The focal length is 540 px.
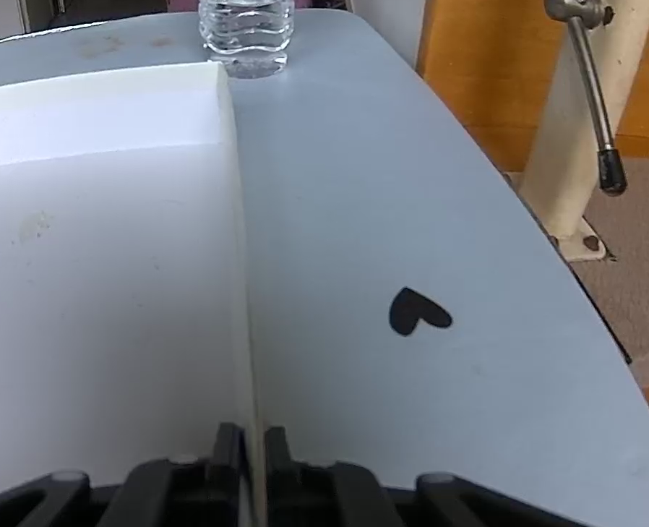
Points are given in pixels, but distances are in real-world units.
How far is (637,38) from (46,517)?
1.078ft

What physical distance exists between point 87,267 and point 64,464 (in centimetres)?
9.5

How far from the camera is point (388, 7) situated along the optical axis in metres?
0.468

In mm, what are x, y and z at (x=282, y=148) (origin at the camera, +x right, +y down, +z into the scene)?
(-23, -66, 305)

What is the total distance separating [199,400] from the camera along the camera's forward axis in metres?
0.176

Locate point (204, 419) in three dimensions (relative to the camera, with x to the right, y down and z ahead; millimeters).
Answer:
(-40, 52, 171)

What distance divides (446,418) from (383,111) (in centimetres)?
22.7

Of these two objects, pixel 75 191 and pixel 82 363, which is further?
pixel 75 191

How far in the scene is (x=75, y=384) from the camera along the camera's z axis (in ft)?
0.572

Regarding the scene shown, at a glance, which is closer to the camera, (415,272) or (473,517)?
(473,517)

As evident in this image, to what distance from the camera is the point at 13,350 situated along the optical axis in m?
0.181

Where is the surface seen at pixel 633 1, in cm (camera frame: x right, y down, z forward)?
(17.2, -14.5, 23.3)

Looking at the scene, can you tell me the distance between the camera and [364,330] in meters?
0.208

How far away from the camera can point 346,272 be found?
0.759 ft

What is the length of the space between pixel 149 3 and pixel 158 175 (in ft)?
10.848

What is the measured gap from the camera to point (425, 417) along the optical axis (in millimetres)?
181

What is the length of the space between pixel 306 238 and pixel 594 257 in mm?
208

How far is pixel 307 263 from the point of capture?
0.233 meters

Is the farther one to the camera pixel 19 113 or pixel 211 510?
pixel 19 113

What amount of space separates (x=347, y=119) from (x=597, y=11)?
0.171 meters

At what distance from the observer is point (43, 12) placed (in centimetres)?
255.8

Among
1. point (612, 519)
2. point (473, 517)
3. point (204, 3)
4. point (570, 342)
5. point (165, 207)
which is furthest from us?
point (204, 3)

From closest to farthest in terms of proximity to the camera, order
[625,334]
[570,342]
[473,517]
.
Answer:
1. [473,517]
2. [570,342]
3. [625,334]
